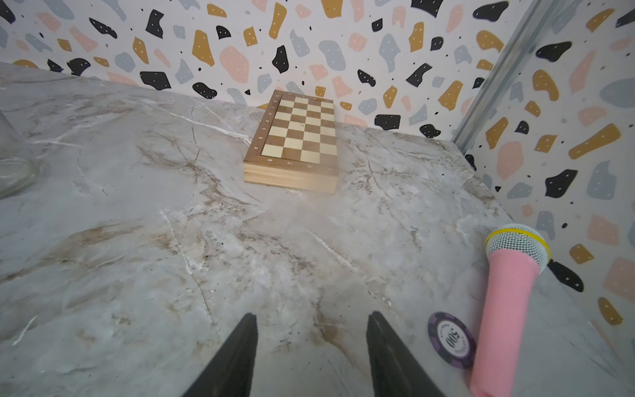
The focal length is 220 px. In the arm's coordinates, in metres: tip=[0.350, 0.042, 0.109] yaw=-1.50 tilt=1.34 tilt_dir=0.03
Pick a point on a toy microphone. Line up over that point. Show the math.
Toy microphone: at (519, 254)
Spot straight below the gripper: (293, 384)
Offset right in the image ≈ 0.212 m
Offset up in the image ≈ 0.094 m
Image right, in the arm's axes = (cos(yaw), sin(yaw)) = (cos(-1.50), sin(-1.50)) = (0.071, -0.997)
Image up, in the arm's axes = (-sin(yaw), cos(yaw)) = (0.997, 0.071)
Move = offset right · image right + offset up · image up = 0.212 · (0.071, -0.997) + 0.094 · (0.997, 0.071) = (0.109, -0.205) m
Target = tip + move = (0.350, 0.042) + (0.109, -0.205) = (0.459, -0.163) m
Distance to move = √(0.109² + (-0.205)²) = 0.232 m
Already lined up (within 0.02 m)? 0.232 ≥ 0.02, so no
